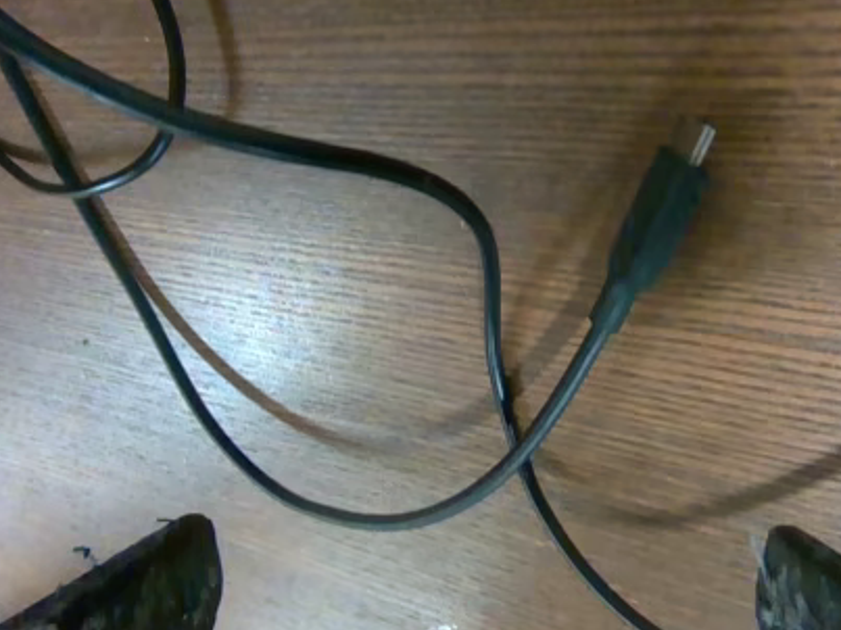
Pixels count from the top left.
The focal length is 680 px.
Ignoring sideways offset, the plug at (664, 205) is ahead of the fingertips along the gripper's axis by 4.4 centimetres.
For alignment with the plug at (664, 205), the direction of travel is right.
